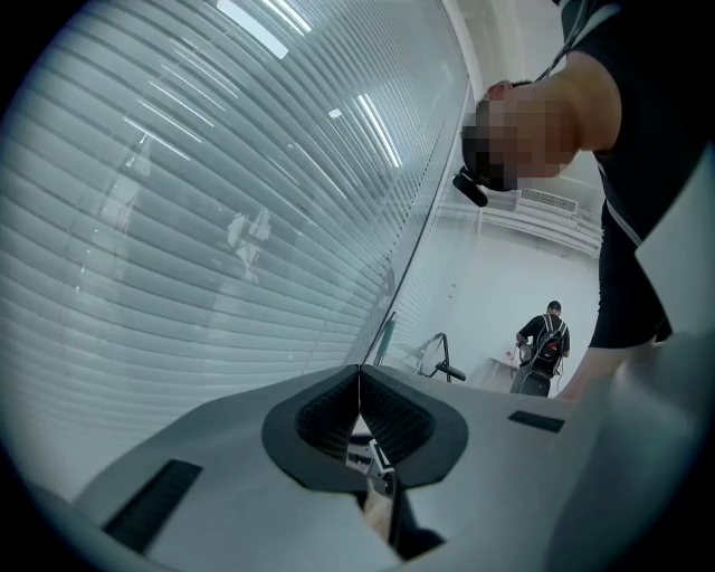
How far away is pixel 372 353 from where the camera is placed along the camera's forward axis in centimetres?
42.0

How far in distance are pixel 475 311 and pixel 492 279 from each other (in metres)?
0.533

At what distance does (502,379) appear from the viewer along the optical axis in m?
1.667

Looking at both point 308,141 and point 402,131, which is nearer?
point 308,141

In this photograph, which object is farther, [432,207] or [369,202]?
[432,207]

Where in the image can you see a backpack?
[544,346]

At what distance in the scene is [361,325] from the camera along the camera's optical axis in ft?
1.185

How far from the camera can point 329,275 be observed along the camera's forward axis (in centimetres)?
24.5

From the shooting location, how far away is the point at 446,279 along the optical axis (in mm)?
968

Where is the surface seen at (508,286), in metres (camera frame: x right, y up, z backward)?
(2.129, -0.013, -1.939)

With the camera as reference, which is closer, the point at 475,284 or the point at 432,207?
the point at 432,207

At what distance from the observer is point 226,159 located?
0.103 metres

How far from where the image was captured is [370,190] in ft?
0.820

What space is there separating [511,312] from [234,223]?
2828 mm

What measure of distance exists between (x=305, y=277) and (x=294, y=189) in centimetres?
10.8

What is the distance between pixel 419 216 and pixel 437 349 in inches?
81.75

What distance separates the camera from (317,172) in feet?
0.576

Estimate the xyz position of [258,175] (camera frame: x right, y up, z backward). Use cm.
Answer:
(-9.6, 10.5, -13.0)
